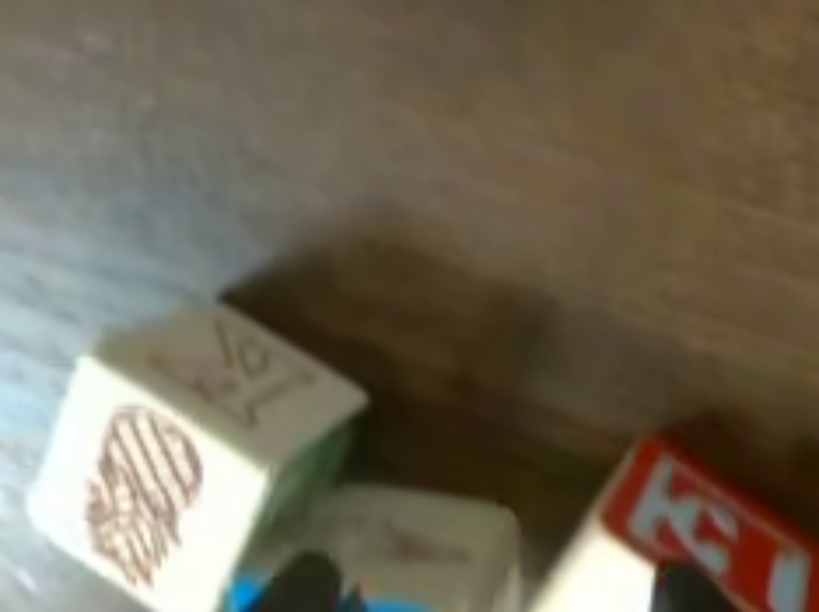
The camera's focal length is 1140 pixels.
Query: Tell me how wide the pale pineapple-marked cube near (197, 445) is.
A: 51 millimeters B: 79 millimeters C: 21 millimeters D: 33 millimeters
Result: D
